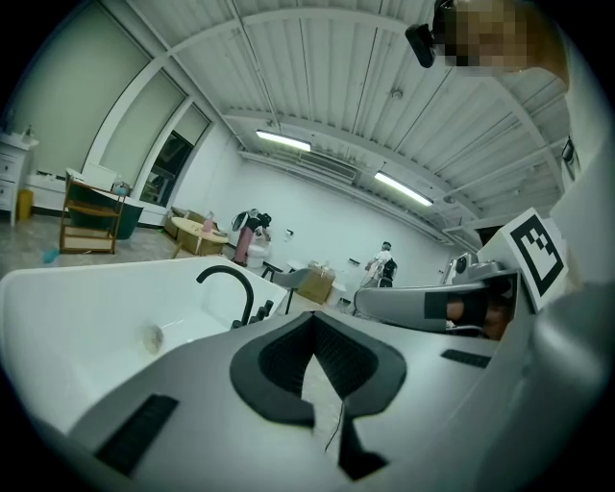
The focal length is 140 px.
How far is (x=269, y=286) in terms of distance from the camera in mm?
1165

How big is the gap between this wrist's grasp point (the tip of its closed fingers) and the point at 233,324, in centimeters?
33.3

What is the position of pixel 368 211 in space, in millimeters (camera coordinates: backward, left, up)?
(-3405, -1456, 809)

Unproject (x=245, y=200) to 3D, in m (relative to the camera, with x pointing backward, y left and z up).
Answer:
(-3.554, 1.682, 1.163)

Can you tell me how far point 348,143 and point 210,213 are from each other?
2.061 meters

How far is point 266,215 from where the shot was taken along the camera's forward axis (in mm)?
2994

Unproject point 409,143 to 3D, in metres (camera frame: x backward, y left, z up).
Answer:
(-1.525, -1.378, 1.390)

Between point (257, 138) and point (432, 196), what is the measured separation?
4.022 meters

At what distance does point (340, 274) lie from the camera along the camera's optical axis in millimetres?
3163

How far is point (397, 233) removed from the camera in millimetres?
3357

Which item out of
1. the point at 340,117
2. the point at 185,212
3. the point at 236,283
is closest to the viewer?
the point at 236,283

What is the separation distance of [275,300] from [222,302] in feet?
1.688

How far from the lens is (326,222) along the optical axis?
3468 mm

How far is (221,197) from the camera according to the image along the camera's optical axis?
3.400 meters

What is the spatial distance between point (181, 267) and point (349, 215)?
10.941 feet

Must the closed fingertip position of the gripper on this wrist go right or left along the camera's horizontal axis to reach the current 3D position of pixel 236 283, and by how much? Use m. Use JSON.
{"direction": "left", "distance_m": 0.624}

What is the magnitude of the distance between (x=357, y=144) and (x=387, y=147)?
47.4cm

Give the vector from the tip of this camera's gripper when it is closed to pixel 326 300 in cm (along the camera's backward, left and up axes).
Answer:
(-273.0, -33.1, -108.6)

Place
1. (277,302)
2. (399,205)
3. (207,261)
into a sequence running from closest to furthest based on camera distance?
1. (277,302)
2. (207,261)
3. (399,205)

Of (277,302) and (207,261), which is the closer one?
(277,302)

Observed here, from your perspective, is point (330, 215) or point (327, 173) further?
point (330, 215)

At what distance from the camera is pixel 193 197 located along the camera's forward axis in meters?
2.586

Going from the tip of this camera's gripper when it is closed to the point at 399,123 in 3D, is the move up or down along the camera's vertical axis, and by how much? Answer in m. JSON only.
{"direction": "up", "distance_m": 1.561}

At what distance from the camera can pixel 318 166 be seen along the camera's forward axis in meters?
2.886

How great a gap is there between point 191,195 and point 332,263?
3.559 m

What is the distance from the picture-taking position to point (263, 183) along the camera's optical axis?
354.7 cm

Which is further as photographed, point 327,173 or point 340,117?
point 327,173
